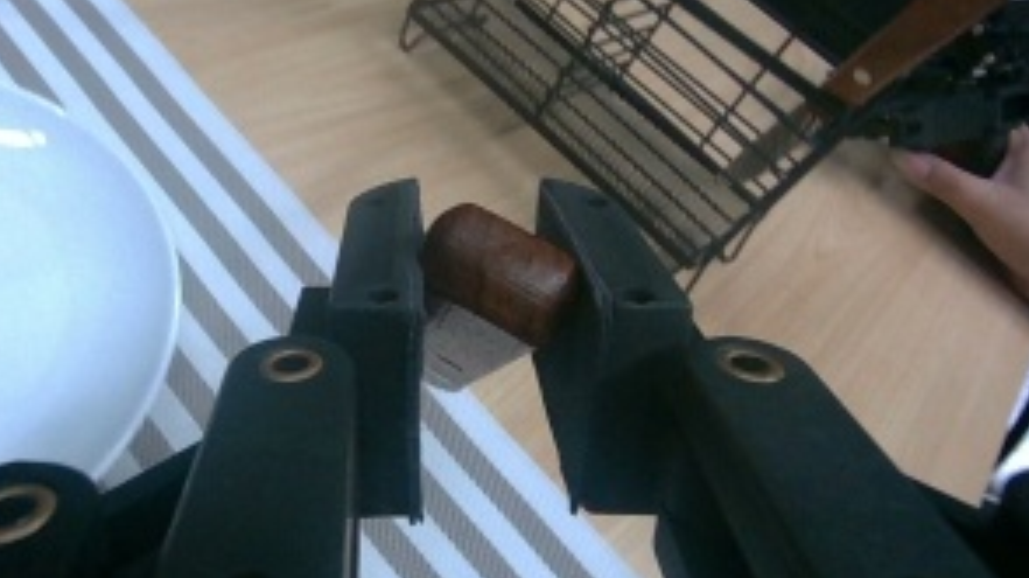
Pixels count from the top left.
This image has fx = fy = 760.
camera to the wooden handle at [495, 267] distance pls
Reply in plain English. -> From where the picture was taken, the wooden handle at [495, 267] is about 91 mm away.
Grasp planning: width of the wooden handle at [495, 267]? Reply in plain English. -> Edge to edge, the wooden handle at [495, 267] spans 12 mm.
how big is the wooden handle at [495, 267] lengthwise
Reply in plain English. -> Taking its longest dimension, the wooden handle at [495, 267] measures about 19 mm.
